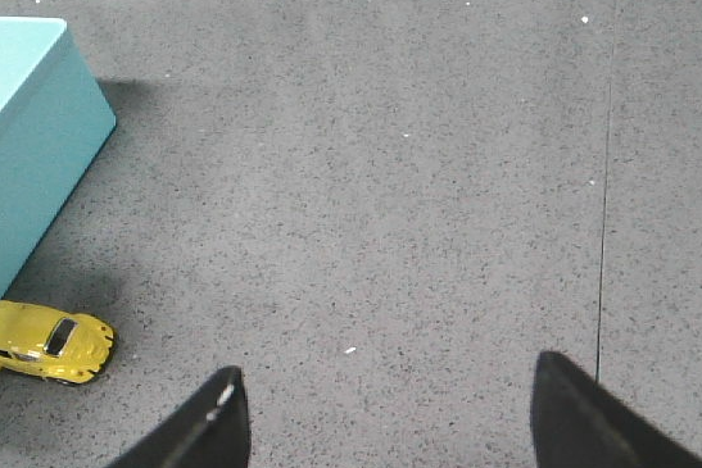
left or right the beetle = left
